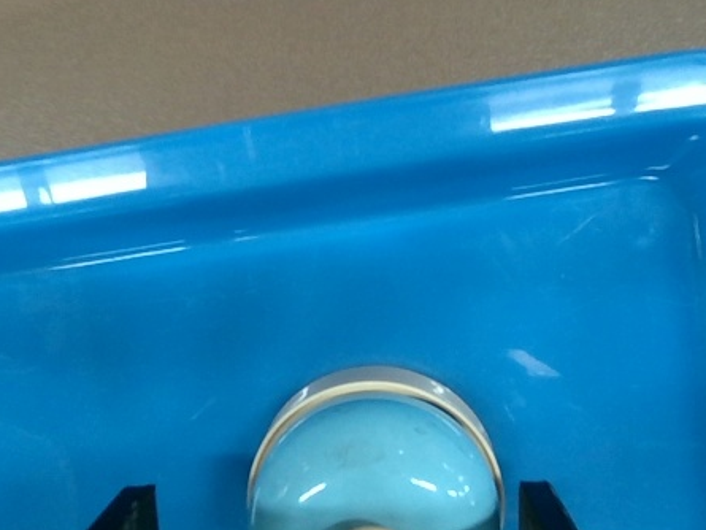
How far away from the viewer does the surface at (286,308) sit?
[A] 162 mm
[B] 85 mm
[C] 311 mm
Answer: A
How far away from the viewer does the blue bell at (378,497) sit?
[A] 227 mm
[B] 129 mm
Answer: B
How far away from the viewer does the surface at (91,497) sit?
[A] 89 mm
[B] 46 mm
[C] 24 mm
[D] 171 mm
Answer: D
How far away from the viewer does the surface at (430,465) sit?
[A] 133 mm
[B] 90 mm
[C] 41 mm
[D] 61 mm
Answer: A
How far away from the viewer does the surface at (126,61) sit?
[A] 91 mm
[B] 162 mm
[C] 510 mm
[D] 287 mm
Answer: B
